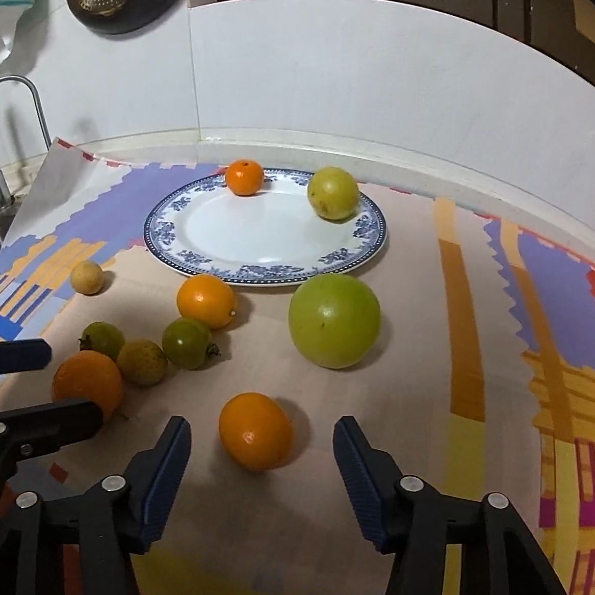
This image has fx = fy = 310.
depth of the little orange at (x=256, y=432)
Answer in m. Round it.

About 0.12 m.

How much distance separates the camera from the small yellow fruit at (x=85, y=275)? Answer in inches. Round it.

About 8 in.

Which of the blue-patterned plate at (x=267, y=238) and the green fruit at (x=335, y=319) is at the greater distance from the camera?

The blue-patterned plate.

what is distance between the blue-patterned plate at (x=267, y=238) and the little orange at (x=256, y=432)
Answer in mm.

About 179 mm.

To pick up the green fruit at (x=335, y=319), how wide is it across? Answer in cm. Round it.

About 5 cm.

